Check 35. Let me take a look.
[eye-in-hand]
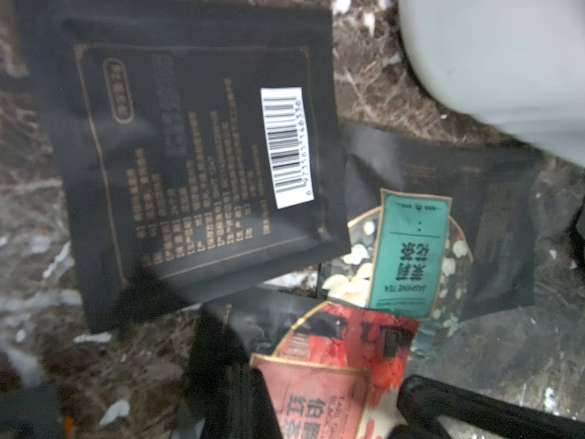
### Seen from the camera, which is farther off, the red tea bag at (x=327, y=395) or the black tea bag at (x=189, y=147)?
the red tea bag

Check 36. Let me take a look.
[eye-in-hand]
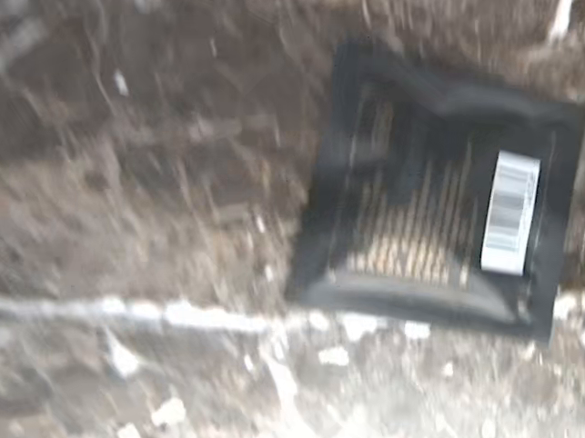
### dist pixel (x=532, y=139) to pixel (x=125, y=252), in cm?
13.0 centimeters

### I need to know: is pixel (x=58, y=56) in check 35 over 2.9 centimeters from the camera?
yep

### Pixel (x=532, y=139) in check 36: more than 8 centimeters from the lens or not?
yep

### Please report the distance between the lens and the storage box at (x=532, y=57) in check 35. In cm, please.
9.1 centimeters

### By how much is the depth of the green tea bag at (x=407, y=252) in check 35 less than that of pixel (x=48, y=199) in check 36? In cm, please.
8.3 centimeters

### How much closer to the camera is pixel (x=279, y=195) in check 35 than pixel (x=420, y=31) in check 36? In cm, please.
10.3 centimeters

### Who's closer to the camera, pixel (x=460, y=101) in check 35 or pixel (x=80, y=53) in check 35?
pixel (x=80, y=53) in check 35

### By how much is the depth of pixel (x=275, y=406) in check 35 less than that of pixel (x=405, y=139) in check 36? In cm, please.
9.9 centimeters

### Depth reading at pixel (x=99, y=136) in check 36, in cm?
20.5 centimeters

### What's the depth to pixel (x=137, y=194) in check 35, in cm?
7.1 centimeters

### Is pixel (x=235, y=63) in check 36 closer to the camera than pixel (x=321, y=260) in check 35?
nope

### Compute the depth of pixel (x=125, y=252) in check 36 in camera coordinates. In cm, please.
20.7 centimeters

